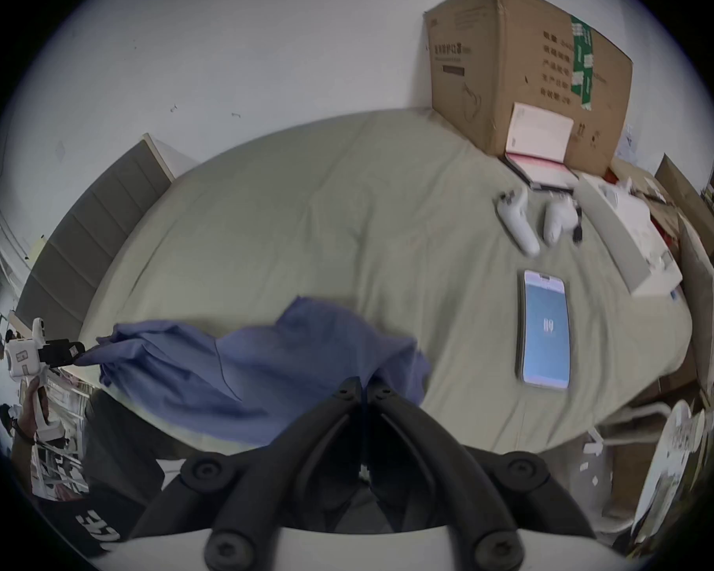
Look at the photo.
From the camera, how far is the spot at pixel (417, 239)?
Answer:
The camera is 308 mm from the spot at pixel (417, 239).
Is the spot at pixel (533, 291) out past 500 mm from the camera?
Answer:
nope
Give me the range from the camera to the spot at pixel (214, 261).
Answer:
Estimated at 365 mm.
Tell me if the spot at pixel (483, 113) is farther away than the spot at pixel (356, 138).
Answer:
nope
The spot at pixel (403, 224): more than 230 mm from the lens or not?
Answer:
yep
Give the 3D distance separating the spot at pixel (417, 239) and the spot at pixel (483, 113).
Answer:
Close to 471 mm.
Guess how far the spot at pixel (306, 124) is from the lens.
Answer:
It's 827 mm away.
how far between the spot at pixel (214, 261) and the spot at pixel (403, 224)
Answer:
Looks like 344 mm.
